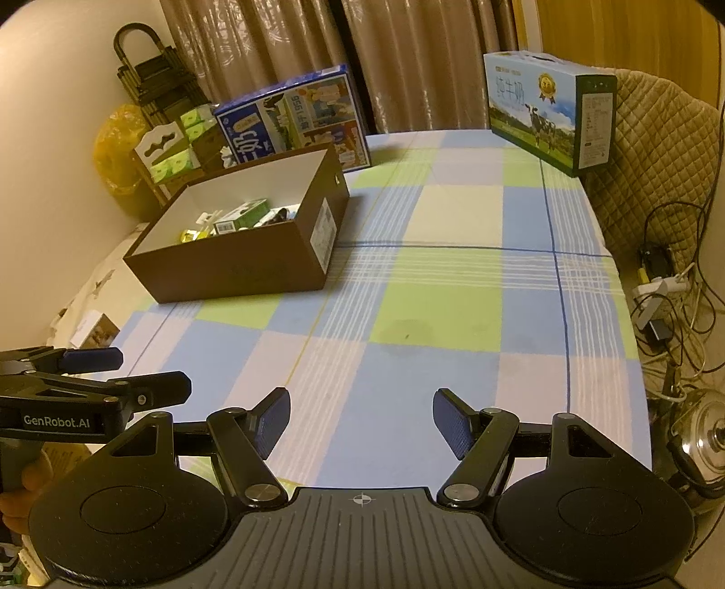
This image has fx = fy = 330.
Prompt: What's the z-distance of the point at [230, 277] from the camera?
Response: About 18.4in

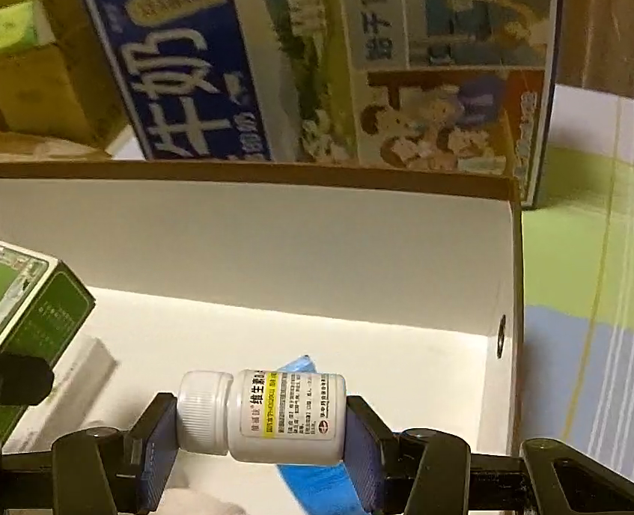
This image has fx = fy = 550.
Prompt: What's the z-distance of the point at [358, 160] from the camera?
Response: About 14.5in

